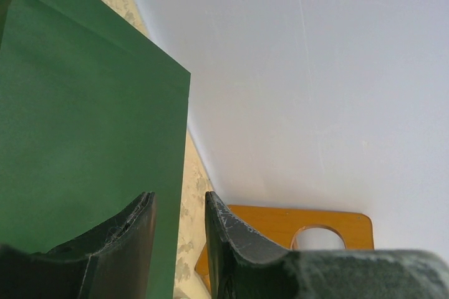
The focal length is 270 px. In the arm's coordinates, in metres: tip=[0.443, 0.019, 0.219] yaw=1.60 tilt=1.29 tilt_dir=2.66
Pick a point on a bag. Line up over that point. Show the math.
Bag: at (62, 124)
Where the gripper would land: (52, 193)
Gap right in the image ≈ 0.003 m
Gap up in the image ≈ 0.055 m
Image right, in the arm's axes = (cos(yaw), sin(yaw)) = (cos(1.60), sin(1.60)) = (-0.029, 1.000)
Image up, in the arm's axes = (-sin(yaw), cos(yaw)) = (-1.000, -0.029)
Move = gap right * image right + gap up * image up = 0.003 * (-0.029, 1.000) + 0.055 * (-1.000, -0.029) = (-0.055, 0.001) m
New position = tip + move = (0.443, 0.019) + (-0.055, 0.001) = (0.388, 0.020) m
Length of the move = sqrt((-0.055)^2 + 0.001^2) = 0.055 m
Lined up before the move (within 0.02 m)? 0.055 >= 0.02, so no
